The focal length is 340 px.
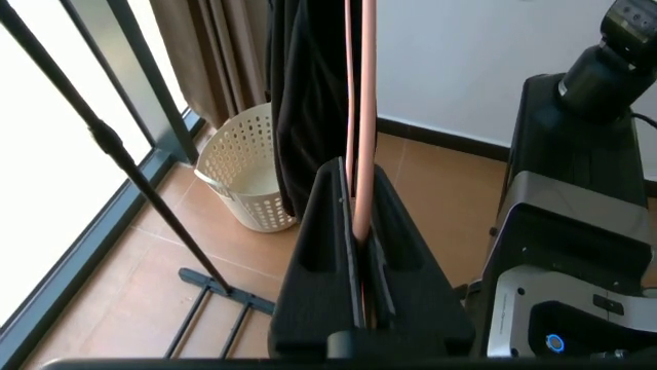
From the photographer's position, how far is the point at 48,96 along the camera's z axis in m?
1.088

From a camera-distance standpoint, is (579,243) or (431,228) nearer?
(579,243)

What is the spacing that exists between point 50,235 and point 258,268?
30.07 inches

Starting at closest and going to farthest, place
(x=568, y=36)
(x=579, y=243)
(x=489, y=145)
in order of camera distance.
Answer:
(x=579, y=243)
(x=568, y=36)
(x=489, y=145)

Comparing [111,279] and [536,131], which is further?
[111,279]

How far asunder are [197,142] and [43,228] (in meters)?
0.677

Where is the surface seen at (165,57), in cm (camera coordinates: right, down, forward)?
(-63.4, -51.0, 132.3)

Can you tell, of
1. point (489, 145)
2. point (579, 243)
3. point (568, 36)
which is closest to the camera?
point (579, 243)

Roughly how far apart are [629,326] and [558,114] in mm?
272

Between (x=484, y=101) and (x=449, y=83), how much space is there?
0.522ft

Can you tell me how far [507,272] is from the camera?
351mm

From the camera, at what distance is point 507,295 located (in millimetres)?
331

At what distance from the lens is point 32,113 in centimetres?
105.9

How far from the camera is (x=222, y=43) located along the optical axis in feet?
4.158

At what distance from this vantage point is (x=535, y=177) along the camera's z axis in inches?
15.48

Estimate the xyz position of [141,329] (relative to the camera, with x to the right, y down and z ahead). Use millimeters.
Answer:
(-639, 499, 1151)

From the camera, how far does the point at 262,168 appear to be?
1458mm

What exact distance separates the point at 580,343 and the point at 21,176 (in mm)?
1455

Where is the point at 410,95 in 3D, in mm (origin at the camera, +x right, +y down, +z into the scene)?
(362, -387, 1432)

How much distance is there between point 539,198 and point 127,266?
1.397 metres

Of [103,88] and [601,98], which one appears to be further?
[103,88]

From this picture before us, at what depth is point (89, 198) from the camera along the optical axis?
1.328m

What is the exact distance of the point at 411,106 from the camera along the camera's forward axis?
58.08 inches
